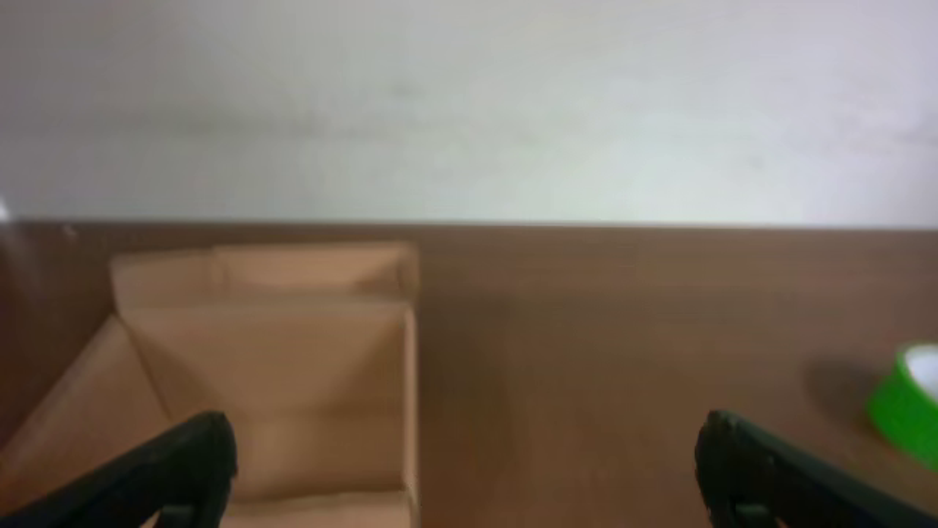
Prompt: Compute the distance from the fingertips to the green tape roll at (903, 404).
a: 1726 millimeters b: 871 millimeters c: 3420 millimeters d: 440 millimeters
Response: d

